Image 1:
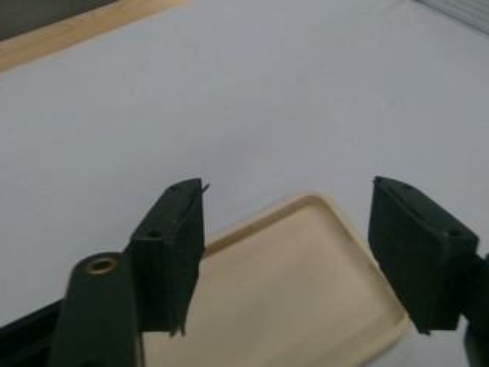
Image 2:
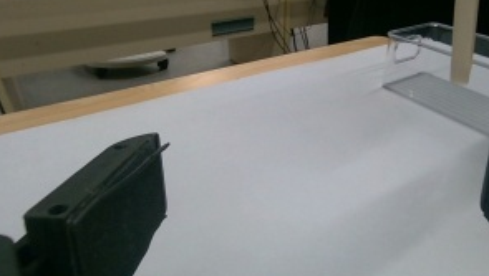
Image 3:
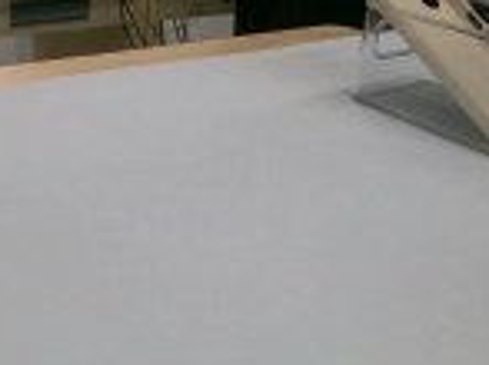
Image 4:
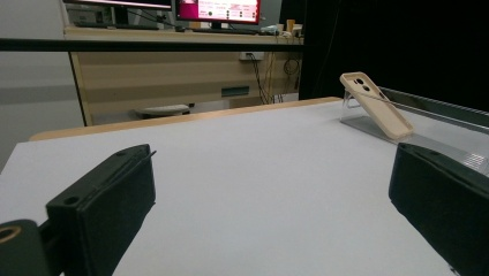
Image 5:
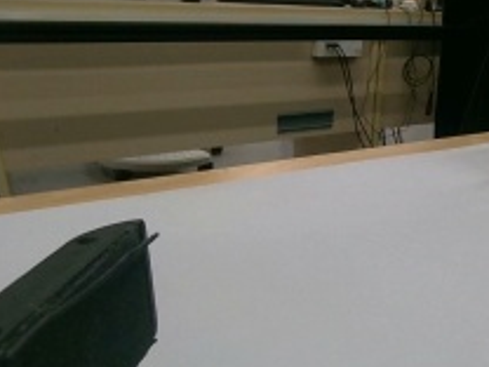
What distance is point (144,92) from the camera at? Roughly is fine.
It's 59 inches away.

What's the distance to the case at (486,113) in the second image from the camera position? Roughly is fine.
It's roughly 15 inches from the lens.

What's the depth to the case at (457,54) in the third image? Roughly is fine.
Roughly 20 inches.

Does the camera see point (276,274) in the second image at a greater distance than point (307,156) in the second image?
no

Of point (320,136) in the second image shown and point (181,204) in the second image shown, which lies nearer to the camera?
Closer: point (181,204) in the second image shown

